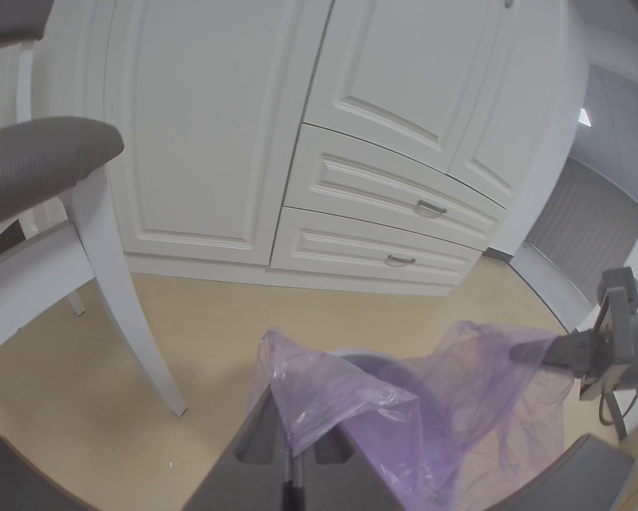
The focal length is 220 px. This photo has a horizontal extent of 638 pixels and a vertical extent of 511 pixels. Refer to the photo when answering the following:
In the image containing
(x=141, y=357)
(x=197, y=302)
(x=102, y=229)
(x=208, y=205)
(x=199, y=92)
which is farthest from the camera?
(x=197, y=302)

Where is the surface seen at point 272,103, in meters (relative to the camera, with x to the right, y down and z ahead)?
(-0.079, -0.285, 0.348)

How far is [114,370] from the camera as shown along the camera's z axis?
0.276 metres

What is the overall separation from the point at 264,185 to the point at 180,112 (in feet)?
0.733

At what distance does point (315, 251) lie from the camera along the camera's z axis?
1.911ft

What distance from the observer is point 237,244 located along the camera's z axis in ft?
1.682

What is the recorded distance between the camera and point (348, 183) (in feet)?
1.581

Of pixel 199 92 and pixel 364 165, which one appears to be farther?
pixel 364 165

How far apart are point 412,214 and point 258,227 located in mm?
412

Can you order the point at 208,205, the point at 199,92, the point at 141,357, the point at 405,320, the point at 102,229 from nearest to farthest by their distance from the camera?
the point at 102,229 → the point at 141,357 → the point at 199,92 → the point at 208,205 → the point at 405,320

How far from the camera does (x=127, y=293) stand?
0.124 metres

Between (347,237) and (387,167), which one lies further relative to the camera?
(347,237)

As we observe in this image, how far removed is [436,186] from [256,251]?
1.662 ft

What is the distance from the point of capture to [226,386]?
35.6 centimetres

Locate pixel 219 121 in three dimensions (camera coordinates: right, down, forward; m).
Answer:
(-0.179, -0.257, 0.342)

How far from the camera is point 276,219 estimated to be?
497 mm

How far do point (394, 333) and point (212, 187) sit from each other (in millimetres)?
636

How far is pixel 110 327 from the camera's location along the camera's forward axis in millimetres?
338

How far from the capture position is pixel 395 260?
0.657 m

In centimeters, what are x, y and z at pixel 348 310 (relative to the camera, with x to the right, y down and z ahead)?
(9.2, 16.8, 65.1)

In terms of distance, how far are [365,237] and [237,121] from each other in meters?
0.415

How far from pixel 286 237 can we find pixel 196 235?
22.5cm

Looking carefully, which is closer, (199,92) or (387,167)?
(199,92)
